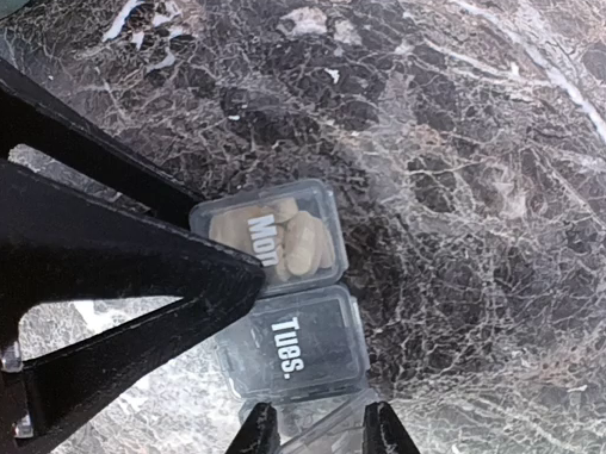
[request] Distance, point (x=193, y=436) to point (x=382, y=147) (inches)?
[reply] It comes to 4.8 inches.
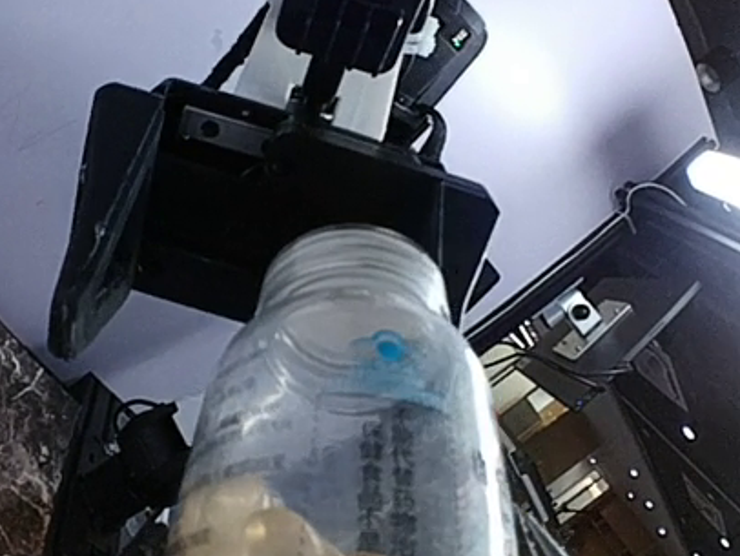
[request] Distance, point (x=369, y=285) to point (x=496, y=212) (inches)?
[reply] It comes to 3.5 inches.
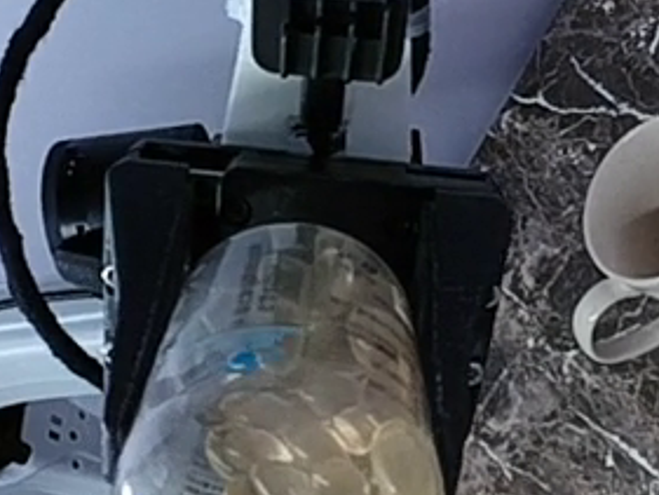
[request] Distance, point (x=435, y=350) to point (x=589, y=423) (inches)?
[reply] It comes to 16.6 inches.
